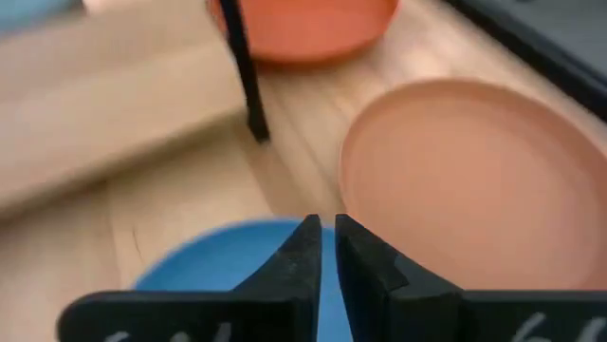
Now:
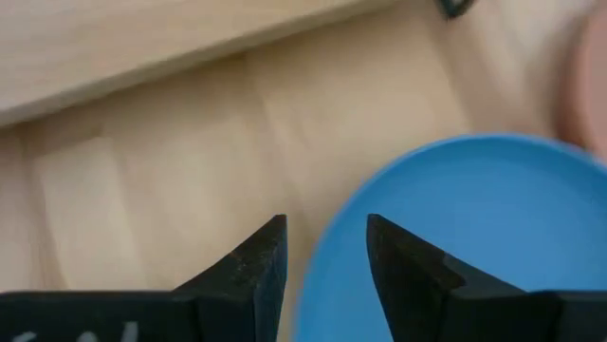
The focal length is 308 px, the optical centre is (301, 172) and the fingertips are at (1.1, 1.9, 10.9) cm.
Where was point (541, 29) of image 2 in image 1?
[329, 142]
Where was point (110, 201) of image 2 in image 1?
out of view
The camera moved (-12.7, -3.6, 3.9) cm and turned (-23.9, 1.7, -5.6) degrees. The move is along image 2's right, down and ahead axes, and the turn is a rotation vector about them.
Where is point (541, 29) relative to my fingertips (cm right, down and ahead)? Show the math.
Match in image 1: (329, 142)
Lens distortion: small
With the camera's turn undone = (329, 142) rotated by (23.9, -1.7, 5.6) degrees = (333, 2)
Shift in x = 333 - 541 = -208 px
Pixels from centre = 333 - 301 = 32 px
Depth = (focal length · move right - pixels from centre · move ahead) / shift = (308 · (-12.7) - 32 · 3.9) / (-208) = (-3911.6 - 124.8) / (-208) = -4036.4 / (-208) = 19.4 cm
Right of the camera ≈ 15.3 cm
Down from the camera ≈ -9.1 cm
Offset = (right, down, depth) - fingertips = (15.3, -9.1, 19.4) - (1.1, 1.9, 10.9) = (14.2, -11.0, 8.5) cm
Is that point where the fingertips would close? no
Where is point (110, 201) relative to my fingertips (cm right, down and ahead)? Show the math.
Match in image 1: out of view, so can't triangulate
Estimated depth ≈ 17.1 cm
Right of the camera = (x - centre x) · depth / focal length = (110 - 301) · 17.1 / 308 = -10.6 cm
Down from the camera = (y - centre y) · depth / focal length = (201 - 172) · 17.1 / 308 = 1.6 cm
Offset = (right, down, depth) - fingertips = (-10.6, 1.6, 17.1) - (1.1, 1.9, 10.9) = (-11.7, -0.3, 6.2) cm
Is that point where the fingertips would close? no
